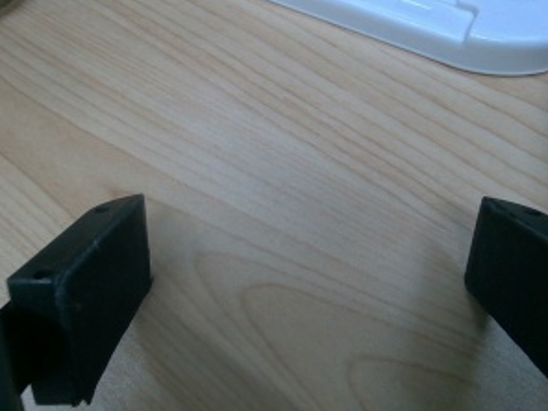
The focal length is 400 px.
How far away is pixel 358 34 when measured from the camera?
0.142 meters

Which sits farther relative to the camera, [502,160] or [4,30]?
[4,30]

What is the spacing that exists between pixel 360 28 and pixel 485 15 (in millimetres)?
40

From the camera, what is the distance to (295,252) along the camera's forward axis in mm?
104

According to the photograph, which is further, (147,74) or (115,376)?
(147,74)

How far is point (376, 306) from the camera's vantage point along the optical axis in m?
0.098

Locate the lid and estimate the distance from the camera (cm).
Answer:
[469,17], 13.0 cm

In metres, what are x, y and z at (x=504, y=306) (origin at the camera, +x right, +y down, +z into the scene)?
(0.045, 0.020, 0.078)

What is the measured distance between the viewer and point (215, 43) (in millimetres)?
139

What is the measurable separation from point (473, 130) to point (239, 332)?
0.091m

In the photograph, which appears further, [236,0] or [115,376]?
[236,0]

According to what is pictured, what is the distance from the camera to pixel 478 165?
117mm

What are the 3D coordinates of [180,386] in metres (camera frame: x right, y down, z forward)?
(-0.021, 0.040, 0.090)

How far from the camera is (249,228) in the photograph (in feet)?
0.352

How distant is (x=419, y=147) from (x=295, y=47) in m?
0.055

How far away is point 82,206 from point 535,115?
138 millimetres

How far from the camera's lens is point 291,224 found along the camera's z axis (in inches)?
4.25

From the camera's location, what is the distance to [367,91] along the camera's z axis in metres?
0.129
